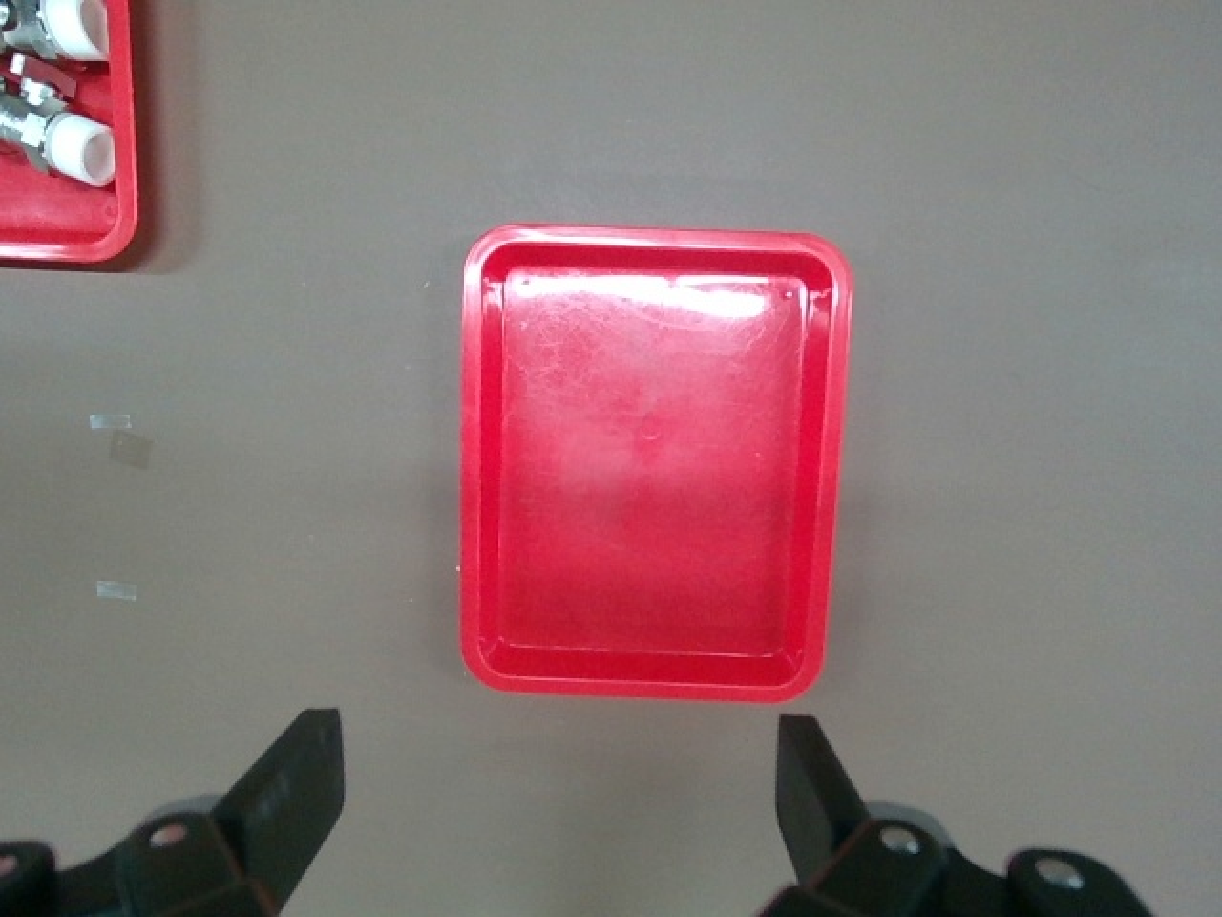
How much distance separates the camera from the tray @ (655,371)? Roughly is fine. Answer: Somewhere near 54 cm.
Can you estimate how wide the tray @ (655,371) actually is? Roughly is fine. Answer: About 26 cm, judging by the image.
